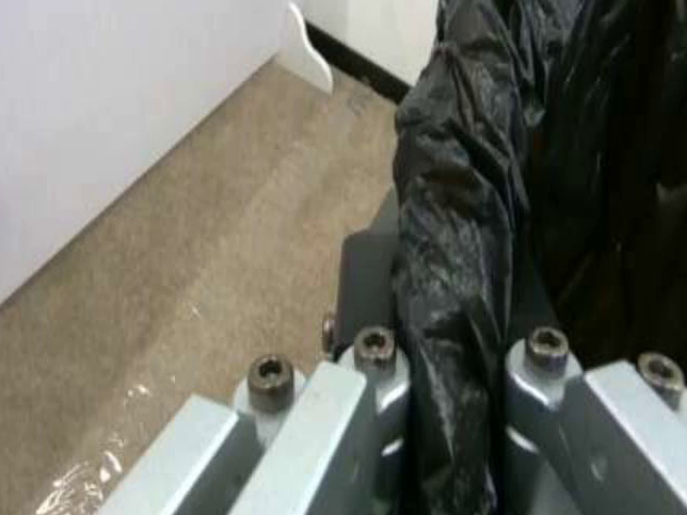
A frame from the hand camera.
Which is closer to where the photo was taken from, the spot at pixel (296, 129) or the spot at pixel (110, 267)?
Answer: The spot at pixel (110, 267).
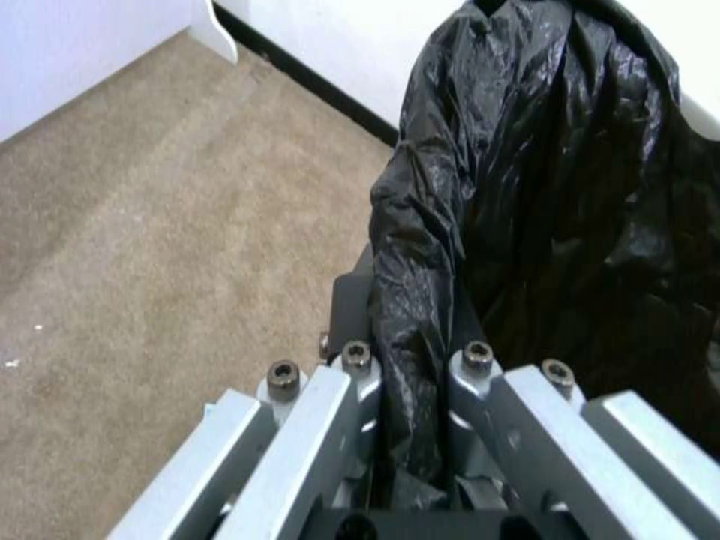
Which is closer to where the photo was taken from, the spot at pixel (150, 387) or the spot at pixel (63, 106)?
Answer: The spot at pixel (150, 387).
